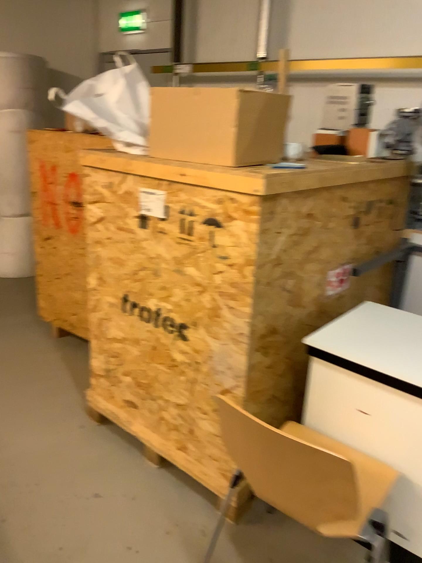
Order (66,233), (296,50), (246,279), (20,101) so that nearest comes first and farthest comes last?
(246,279) → (66,233) → (296,50) → (20,101)

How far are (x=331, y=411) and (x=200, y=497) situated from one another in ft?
2.31

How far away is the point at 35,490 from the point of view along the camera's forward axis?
1991mm

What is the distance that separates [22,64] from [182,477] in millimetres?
3888

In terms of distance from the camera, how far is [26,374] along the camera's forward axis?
2844mm

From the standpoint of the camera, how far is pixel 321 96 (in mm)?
3469

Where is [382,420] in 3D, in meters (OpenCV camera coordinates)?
(0.60, 0.51, 1.64)

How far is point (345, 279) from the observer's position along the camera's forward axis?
7.54 ft

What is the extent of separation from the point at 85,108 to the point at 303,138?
2060 mm

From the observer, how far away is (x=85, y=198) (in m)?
2.08

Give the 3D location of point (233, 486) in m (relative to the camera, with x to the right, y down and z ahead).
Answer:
(0.09, 0.83, 1.85)

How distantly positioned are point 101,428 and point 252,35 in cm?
315

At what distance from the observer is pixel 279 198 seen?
5.41 ft

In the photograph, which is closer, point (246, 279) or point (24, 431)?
point (246, 279)

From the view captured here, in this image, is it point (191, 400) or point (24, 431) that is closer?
point (191, 400)

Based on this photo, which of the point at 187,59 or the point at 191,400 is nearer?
the point at 191,400

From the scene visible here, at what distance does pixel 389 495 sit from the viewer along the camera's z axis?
5.53 feet

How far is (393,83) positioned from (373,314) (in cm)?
189

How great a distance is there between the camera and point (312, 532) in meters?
1.86

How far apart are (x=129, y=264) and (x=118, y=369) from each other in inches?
21.4

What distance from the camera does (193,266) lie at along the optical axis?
1.74 metres

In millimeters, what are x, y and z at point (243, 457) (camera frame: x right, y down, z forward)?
(98, 530, 1362)

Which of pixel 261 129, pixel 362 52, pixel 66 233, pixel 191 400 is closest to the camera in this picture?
pixel 261 129
